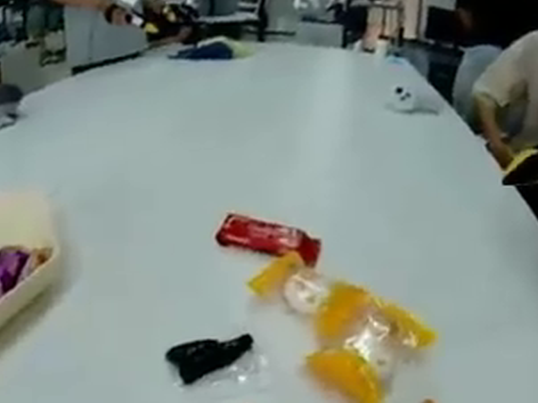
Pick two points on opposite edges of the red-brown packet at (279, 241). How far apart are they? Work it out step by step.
Real size: about 8.4 cm
Endpoints: (220, 227), (320, 251)
Size in pixels = sqrt((320 - 220)^2 + (251 - 227)^2) = 103 px
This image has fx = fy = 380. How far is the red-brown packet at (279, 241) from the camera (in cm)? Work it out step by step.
Depth = focal length * real size / size in pixels = 380 * 8.4 / 103 = 31.0 cm
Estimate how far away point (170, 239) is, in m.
0.32
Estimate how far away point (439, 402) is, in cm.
19.8
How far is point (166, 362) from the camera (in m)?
0.21
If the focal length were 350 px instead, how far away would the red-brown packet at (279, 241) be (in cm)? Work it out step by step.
Depth = focal length * real size / size in pixels = 350 * 8.4 / 103 = 28.5 cm
